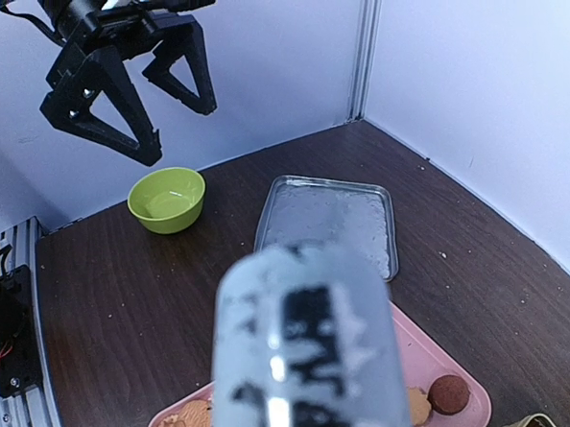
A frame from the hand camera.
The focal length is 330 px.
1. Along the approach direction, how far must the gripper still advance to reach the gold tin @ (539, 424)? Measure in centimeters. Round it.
6cm
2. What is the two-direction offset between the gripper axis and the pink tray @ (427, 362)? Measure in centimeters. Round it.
13cm to the right, 18cm down
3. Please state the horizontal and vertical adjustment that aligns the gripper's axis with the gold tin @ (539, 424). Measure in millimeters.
228mm to the right, 180mm down
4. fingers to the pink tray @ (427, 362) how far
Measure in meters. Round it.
0.28m
